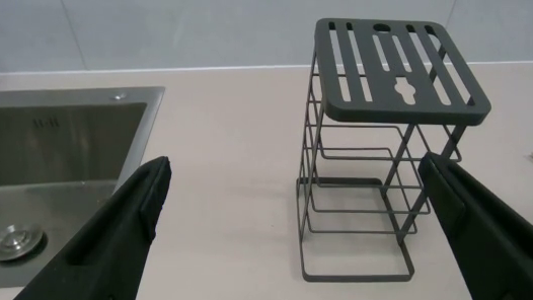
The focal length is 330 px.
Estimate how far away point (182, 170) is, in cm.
46.4
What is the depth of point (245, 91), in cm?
62.8
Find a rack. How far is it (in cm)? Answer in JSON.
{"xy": [394, 95], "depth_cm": 22.4}
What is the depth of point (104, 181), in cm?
66.0
